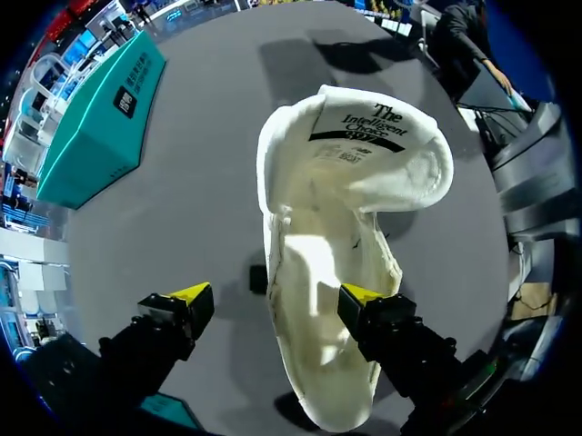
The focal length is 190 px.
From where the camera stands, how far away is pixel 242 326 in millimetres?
191

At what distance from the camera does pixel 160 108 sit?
0.273m

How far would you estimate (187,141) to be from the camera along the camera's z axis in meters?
0.246

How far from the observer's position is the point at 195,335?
75 millimetres

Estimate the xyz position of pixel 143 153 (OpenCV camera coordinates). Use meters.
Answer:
(-0.246, -0.110, 0.254)

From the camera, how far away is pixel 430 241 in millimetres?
186

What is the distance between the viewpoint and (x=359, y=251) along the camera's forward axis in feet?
0.553

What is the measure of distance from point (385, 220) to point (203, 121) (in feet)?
0.942

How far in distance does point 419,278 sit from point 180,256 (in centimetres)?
29.4

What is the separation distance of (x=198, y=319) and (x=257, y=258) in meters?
0.125

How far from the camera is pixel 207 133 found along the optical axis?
244 mm

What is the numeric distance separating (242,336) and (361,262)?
0.156 m

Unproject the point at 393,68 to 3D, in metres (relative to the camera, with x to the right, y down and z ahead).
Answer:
(0.210, -0.289, 0.243)

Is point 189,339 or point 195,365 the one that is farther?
point 195,365

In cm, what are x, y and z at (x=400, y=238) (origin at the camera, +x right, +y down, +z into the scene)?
(13.2, 2.4, 19.2)

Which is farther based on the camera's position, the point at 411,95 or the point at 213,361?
the point at 411,95

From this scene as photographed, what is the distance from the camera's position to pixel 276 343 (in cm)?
18.3

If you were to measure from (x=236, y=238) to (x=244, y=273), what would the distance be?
0.040 meters

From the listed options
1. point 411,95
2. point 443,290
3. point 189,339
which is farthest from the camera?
point 411,95

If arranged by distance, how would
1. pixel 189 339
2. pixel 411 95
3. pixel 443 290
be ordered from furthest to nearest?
pixel 411 95 → pixel 443 290 → pixel 189 339

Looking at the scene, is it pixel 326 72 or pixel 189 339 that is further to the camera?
pixel 326 72

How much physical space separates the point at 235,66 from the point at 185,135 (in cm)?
17.2

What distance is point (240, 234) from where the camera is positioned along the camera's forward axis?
0.693ft
